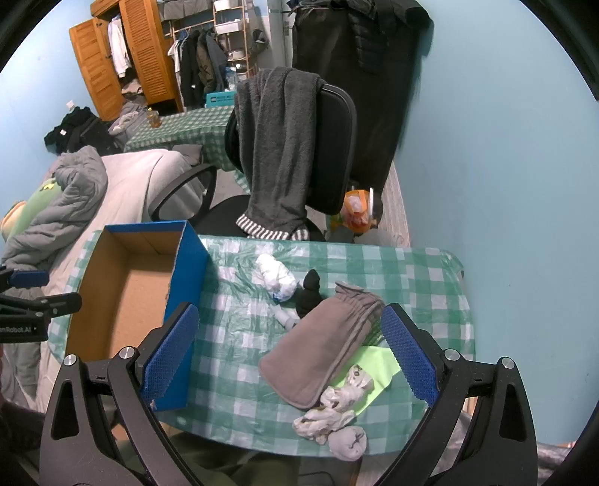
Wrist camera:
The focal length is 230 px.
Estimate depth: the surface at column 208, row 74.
I'd say 156.8 cm.

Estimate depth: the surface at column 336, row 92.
I'd say 47.2 cm.

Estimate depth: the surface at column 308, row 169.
I'd say 61.4 cm.

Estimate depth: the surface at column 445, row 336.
I'd say 32.4 cm.

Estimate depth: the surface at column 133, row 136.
I'd say 155.0 cm.

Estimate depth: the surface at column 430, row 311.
I'd say 35.6 cm.

